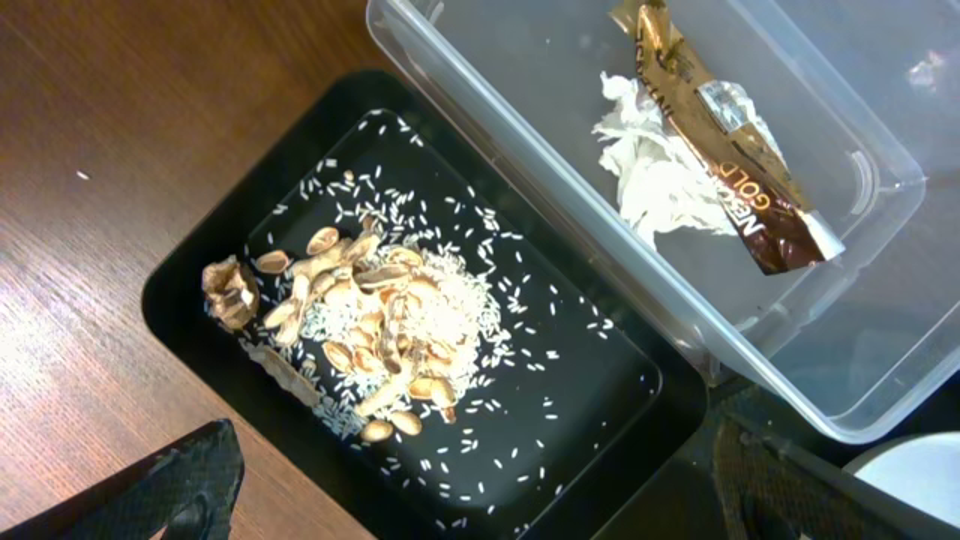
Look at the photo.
With 24 cm more along my pointing direction, would I still be short of the shallow black tray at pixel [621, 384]? (Y/N)
N
What left-right shift would put the TCP in line with the shallow black tray?
8.7 cm right
